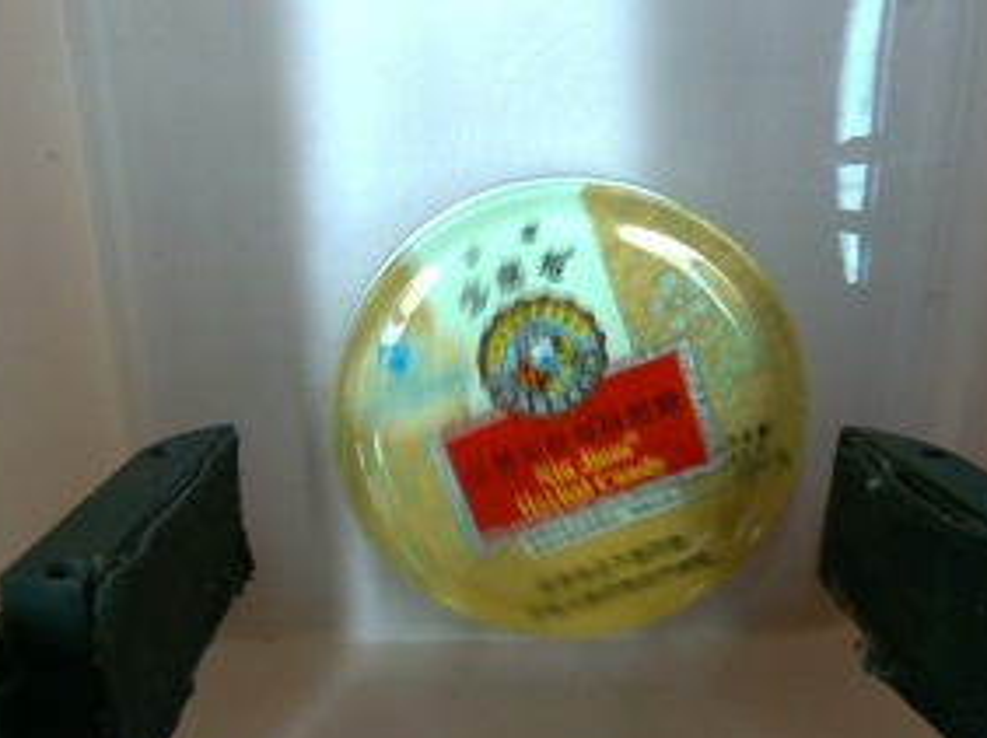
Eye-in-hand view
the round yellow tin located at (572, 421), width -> approximately 2.7 inches
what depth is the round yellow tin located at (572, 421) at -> approximately 4.4 inches
